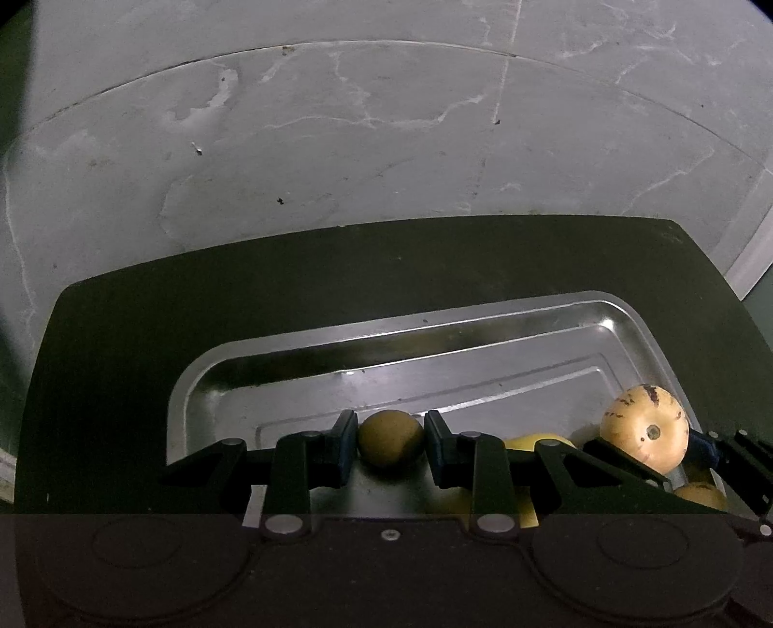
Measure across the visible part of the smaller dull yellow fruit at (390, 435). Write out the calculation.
True size ≈ 2.4 cm
Edge pixels: (390, 409), (390, 467)
Apparent size = 467 - 409 = 58 px
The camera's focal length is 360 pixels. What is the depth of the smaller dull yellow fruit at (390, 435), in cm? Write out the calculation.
Depth = focal length · true size / apparent size = 360 · 2.4 / 58 = 14.9 cm
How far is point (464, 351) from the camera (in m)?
0.204
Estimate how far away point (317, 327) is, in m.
0.207
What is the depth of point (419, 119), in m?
0.210
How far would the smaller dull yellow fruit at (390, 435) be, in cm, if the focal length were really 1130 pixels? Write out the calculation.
Depth = focal length · true size / apparent size = 1130 · 2.4 / 58 = 46.8 cm
